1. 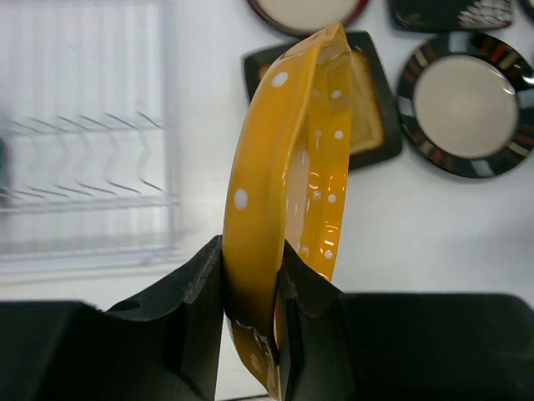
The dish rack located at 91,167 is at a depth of 448mm.
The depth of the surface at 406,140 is 481mm.
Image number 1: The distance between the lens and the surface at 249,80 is 456mm.
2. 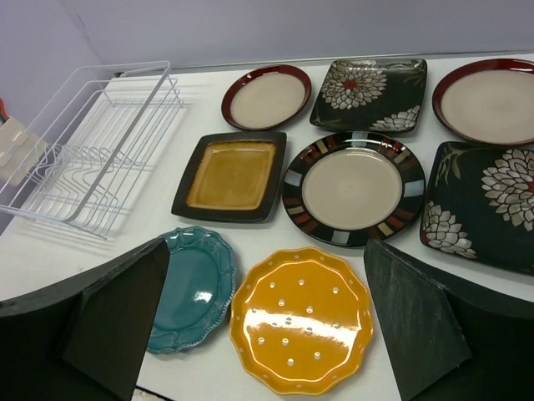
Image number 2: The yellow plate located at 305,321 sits 450mm from the camera.
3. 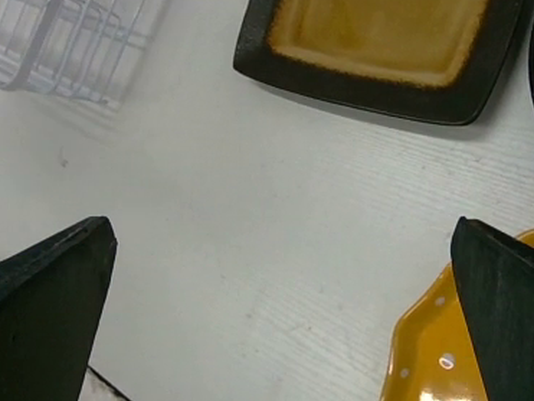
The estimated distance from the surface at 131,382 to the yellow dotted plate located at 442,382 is 244mm.
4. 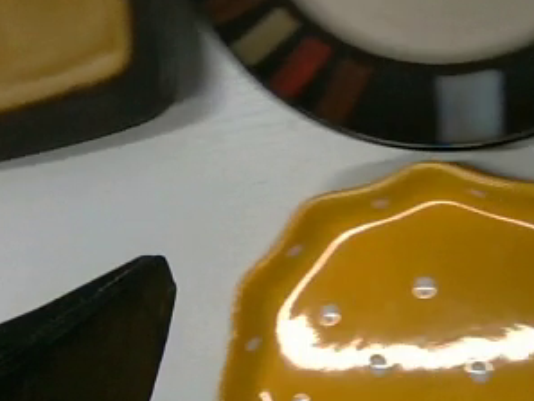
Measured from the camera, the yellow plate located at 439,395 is 284mm away.
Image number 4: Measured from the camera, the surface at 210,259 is 329mm away.
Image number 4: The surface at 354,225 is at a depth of 288mm.
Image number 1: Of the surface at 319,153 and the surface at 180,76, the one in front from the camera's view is the surface at 319,153.
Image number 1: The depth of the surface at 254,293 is 113mm.
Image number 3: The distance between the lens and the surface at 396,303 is 365mm.
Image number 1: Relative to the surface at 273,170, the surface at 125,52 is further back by 366mm.
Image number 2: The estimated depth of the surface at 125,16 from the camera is 832mm.
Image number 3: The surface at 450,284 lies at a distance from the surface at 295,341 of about 116mm.
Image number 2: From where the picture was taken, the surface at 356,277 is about 452mm away.
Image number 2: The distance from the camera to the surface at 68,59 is 891mm.
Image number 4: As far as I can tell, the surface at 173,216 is 335mm from the camera.
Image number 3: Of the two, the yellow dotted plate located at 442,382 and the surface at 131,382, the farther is the surface at 131,382.
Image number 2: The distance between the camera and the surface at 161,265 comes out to 141mm.
